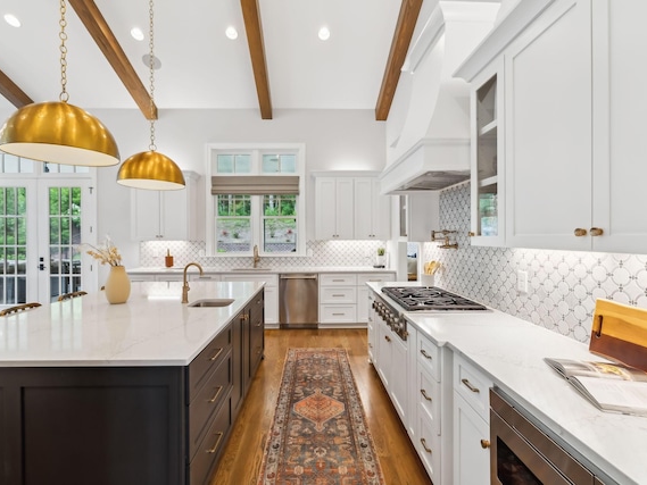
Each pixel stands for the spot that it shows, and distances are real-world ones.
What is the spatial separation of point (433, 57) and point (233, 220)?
4.16 metres

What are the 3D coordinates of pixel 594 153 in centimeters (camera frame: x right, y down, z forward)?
(91, -30, 114)

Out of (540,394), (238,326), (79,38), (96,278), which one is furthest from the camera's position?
(96,278)

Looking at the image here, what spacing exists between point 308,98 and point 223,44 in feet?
4.90

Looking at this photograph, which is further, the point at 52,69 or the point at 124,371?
the point at 52,69

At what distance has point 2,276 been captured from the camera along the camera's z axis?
5394 mm

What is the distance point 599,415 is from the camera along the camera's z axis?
947mm

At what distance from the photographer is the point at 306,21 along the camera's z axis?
165 inches

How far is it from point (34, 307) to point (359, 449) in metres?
2.76

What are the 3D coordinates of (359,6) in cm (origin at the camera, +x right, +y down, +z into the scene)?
(44, -289, 405)

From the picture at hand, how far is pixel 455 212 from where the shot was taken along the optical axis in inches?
115

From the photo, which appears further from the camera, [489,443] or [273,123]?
[273,123]

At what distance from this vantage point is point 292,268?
216 inches

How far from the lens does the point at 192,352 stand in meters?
1.47

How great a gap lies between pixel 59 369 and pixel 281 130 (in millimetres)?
4929

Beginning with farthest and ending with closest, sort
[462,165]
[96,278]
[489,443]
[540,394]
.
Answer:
[96,278] > [462,165] > [489,443] > [540,394]

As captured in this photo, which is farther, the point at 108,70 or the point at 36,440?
the point at 108,70

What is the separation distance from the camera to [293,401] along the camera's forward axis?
9.29ft

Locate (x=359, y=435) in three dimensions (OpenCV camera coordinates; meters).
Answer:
(0.25, 1.37, 2.35)

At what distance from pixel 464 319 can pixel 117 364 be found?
5.97 ft

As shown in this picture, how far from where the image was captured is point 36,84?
201 inches

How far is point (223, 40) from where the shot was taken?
4410 mm

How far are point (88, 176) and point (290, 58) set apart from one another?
3855 millimetres
